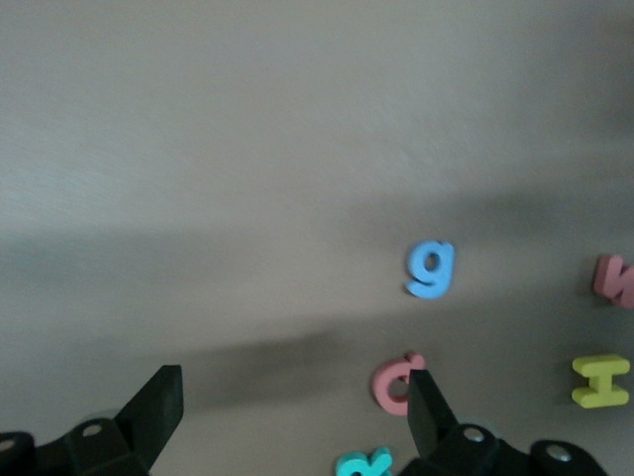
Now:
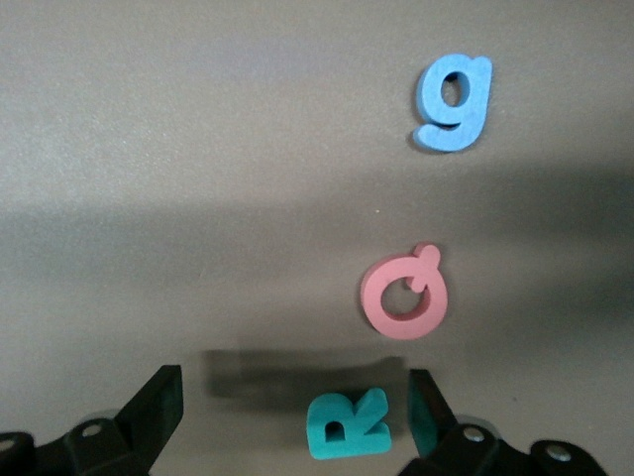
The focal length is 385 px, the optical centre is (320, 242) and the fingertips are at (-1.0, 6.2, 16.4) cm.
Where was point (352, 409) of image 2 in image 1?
[367, 462]
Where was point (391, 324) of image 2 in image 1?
[395, 406]
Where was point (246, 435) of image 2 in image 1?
out of view
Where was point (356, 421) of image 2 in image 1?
[370, 471]
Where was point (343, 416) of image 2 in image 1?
[361, 467]
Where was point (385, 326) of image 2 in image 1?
[391, 407]
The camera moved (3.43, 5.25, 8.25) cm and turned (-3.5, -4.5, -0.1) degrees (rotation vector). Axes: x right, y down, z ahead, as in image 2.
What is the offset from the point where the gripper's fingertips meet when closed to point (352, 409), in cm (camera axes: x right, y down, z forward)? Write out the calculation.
Same point in image 1: (367, 462)
Lens distortion: small
With the camera's turn undone = (367, 462) rotated by (3.5, 4.5, 0.1) degrees = (396, 434)
Disparity in x = 396 − 352 = 44 px
Pixels from centre = 396 − 320 = 76 px
Depth = (focal length × move right − pixels from centre × move ahead) / disparity = (385 × 3.43 − 76 × 8.25) / 44 = (1320.55 − 627) / 44 = 693.55 / 44 = 15.8 cm
Right of the camera = (x − centre x) × depth / focal length = (352 − 320) × 15.8 / 385 = 1.3 cm
Down from the camera = (y − centre y) × depth / focal length = (409 − 242) × 15.8 / 385 = 6.9 cm
From the fingertips = (right, down, depth) − fingertips = (1.3, 6.9, 15.8) − (-1.0, 6.2, 16.4) = (2.3, 0.7, -0.6) cm
Would closing now pinch that exact spot? maybe
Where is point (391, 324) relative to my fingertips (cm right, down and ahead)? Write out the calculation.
Same point in image 1: (395, 406)
Lens distortion: small
With the camera's turn undone = (395, 406) rotated by (3.5, 4.5, 0.1) degrees = (424, 382)
Disparity in y = 382 − 324 = 58 px
Pixels from centre = 382 − 242 = 140 px
Depth = (focal length × move down − pixels from centre × move ahead) / disparity = (385 × 5.25 − 140 × 8.25) / 58 = (2021.25 − 1155) / 58 = 866.25 / 58 = 14.9 cm
Right of the camera = (x − centre x) × depth / focal length = (391 − 320) × 14.9 / 385 = 2.7 cm
Down from the camera = (y − centre y) × depth / focal length = (324 − 242) × 14.9 / 385 = 3.2 cm
From the fingertips = (right, down, depth) − fingertips = (2.7, 3.2, 14.9) − (-1.0, 6.2, 16.4) = (3.7, -3.0, -1.5) cm
Would closing now pinch that exact spot? no
